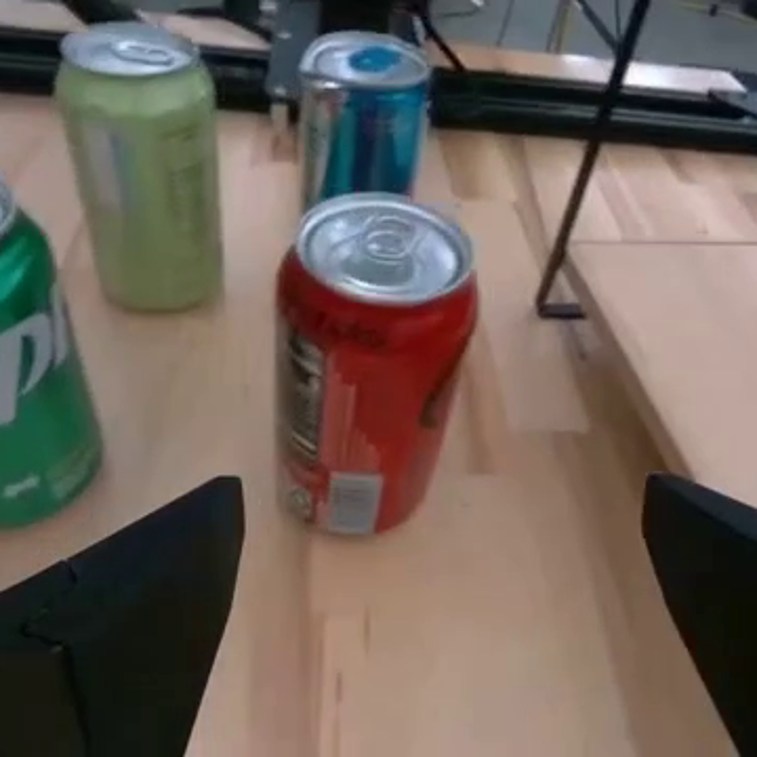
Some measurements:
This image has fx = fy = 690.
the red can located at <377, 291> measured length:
12.6 centimetres
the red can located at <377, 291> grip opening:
5.7 centimetres
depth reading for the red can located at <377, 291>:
19.3 centimetres
